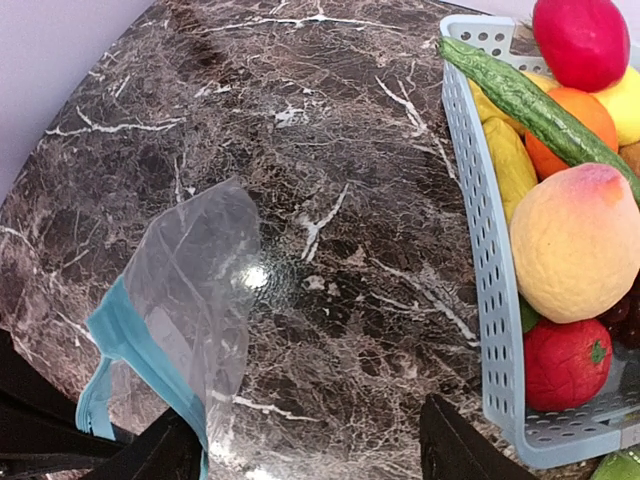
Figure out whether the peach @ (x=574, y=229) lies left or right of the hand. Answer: It's right for the peach @ (x=574, y=229).
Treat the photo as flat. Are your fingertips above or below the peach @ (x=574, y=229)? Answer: The fingertips appear below the peach @ (x=574, y=229) in the photo.
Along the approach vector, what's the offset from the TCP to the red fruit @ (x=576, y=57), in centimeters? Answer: 12.9 cm along the approach axis.
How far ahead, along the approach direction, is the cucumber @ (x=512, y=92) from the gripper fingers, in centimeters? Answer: Around 12.1 cm to go.
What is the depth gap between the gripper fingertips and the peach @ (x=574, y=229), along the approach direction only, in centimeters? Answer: Estimated 4.2 cm.
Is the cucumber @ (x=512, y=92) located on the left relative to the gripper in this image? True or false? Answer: False
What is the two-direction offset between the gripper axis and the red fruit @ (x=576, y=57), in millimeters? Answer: Move the gripper 172 mm right and 128 mm up.
